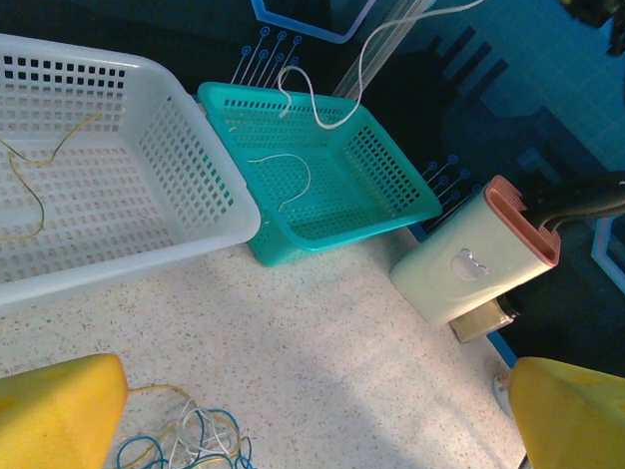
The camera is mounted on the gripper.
Operator: What's the camera's distance to the spot at pixel (470, 237)?
a. 1.135 m
b. 0.521 m
Robot: b. 0.521 m
Operator: Estimate the real-world distance between the spot at pixel (437, 58) and the spot at pixel (180, 343).
a. 0.663 m
b. 1.128 m
Robot: a. 0.663 m
Operator: Estimate depth: the spot at pixel (180, 343).
a. 0.807 m
b. 0.383 m
Robot: b. 0.383 m
Operator: The spot at pixel (10, 454) is how far from the camera?
a. 0.020 m
b. 0.011 m
c. 0.061 m
d. 0.035 m
Robot: c. 0.061 m
Operator: What distance is the spot at pixel (539, 249) from the camera at?
a. 0.500 m
b. 0.306 m
Robot: a. 0.500 m
Operator: Length of the straight line joining the spot at pixel (10, 454) and the spot at pixel (539, 249)?
a. 0.556 m
b. 0.287 m
Robot: a. 0.556 m
Operator: how far away is the spot at pixel (437, 58) from the camera in this shot
a. 0.443 m
b. 0.722 m
Robot: b. 0.722 m
Operator: What distance is the spot at pixel (35, 84) from the camera at?
a. 0.387 m
b. 0.828 m
c. 0.566 m
Robot: a. 0.387 m
